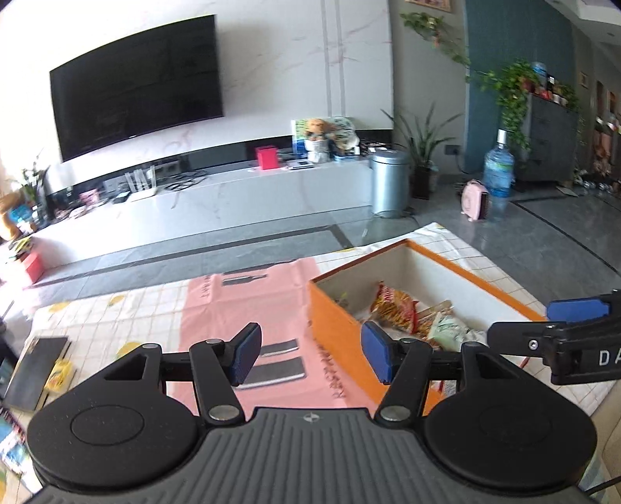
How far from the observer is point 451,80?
6.110 feet

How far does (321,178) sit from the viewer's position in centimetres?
179.7

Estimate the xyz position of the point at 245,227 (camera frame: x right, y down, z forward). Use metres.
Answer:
(-0.402, -0.155, 1.784)

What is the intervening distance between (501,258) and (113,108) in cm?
242.8

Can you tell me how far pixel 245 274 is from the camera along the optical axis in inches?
24.68

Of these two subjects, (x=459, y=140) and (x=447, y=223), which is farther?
(x=459, y=140)

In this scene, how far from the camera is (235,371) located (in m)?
0.09

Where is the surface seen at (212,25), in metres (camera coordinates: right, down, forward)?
(-0.575, -1.338, 1.253)

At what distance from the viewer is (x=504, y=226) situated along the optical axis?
1.65 metres

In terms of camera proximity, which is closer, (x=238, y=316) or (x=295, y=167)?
(x=238, y=316)

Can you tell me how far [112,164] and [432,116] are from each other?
2.38m

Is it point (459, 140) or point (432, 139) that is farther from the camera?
point (459, 140)

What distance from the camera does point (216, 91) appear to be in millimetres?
1487

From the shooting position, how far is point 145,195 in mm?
1581

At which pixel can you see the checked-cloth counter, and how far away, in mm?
(127, 322), 502 mm

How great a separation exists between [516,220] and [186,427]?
2.26m

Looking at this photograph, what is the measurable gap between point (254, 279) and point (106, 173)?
1.74 metres

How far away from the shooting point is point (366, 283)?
479 millimetres
